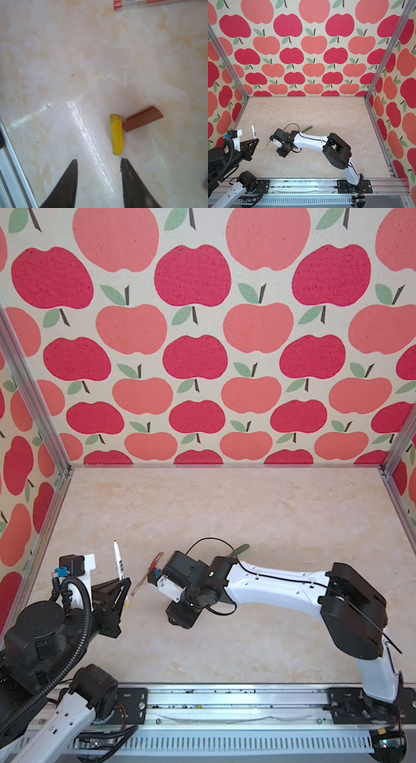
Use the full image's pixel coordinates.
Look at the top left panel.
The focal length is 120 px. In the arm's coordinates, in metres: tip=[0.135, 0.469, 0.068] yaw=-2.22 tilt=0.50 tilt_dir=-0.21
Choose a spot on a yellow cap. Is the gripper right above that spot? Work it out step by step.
Yellow cap: pixel (117, 134)
Spot straight below the gripper: (106, 141)
Gap right in the picture: about 0.015 m
Gap up in the picture: about 0.012 m
Picture right, in the arm's axes = (cos(yaw), sin(yaw)) = (cos(-2.22), sin(-2.22)) = (-0.605, -0.797)
Picture up, in the arm's axes = (-sin(yaw), cos(yaw)) = (0.797, -0.605)
Move = gap right * picture right + gap up * picture up = 0.015 * (-0.605, -0.797) + 0.012 * (0.797, -0.605) = (0.000, -0.019) m
Goal = tip + move = (0.135, 0.469) + (0.000, -0.019) = (0.135, 0.450) m
Distance to move = sqrt(0.000^2 + (-0.019)^2) = 0.019 m
Lined up (within 0.02 m)? 0.019 < 0.02, so yes
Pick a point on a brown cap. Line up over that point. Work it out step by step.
Brown cap: pixel (143, 119)
Spot straight below the gripper: (106, 141)
Gap right in the picture: about 0.040 m
Gap up in the picture: about 0.028 m
Picture right, in the arm's axes = (cos(yaw), sin(yaw)) = (cos(-2.22), sin(-2.22)) = (-0.605, -0.797)
Picture up, in the arm's axes = (-sin(yaw), cos(yaw)) = (0.797, -0.605)
Move = gap right * picture right + gap up * picture up = 0.040 * (-0.605, -0.797) + 0.028 * (0.797, -0.605) = (-0.002, -0.049) m
Goal = tip + move = (0.135, 0.469) + (-0.002, -0.049) = (0.133, 0.420) m
Distance to move = sqrt((-0.002)^2 + (-0.049)^2) = 0.049 m
Lined up before moving (within 0.02 m)? 0.049 >= 0.02, so no
